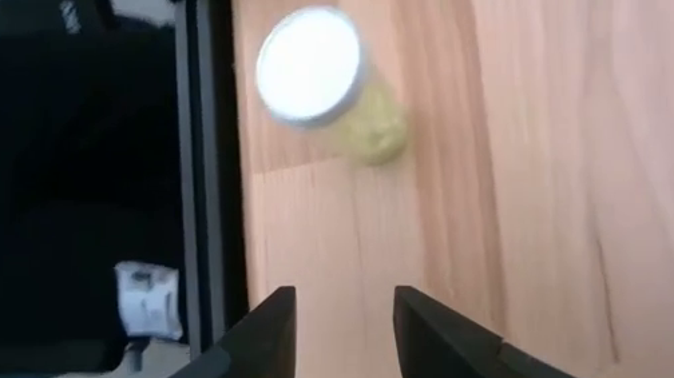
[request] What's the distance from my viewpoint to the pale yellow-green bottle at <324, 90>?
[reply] 0.097 metres from the camera.
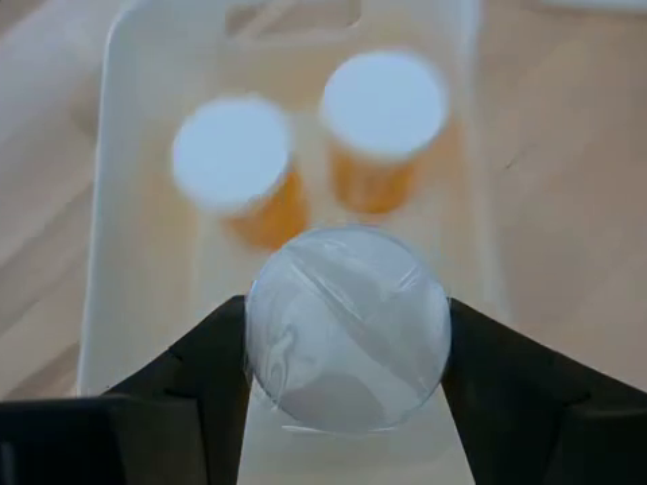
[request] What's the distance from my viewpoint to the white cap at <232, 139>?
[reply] 0.158 metres from the camera.
